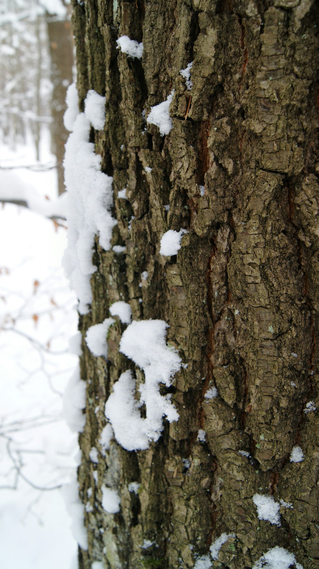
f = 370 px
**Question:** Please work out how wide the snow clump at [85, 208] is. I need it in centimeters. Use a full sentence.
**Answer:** In reality, the snow clump at [85, 208] is 4.7 centimeters wide.

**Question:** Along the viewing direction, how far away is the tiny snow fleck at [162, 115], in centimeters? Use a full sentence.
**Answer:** The tiny snow fleck at [162, 115] is at a depth of 33.2 centimeters.

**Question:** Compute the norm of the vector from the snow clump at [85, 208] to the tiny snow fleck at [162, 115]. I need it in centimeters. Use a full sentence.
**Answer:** The distance of the snow clump at [85, 208] from the tiny snow fleck at [162, 115] is about 13.0 centimeters.

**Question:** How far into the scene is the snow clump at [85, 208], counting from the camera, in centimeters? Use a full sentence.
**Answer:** Measured from the camera, the snow clump at [85, 208] is 40.4 centimeters away.

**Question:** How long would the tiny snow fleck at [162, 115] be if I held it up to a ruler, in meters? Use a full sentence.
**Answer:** Physically, the tiny snow fleck at [162, 115] is about 0.041 meters in length.

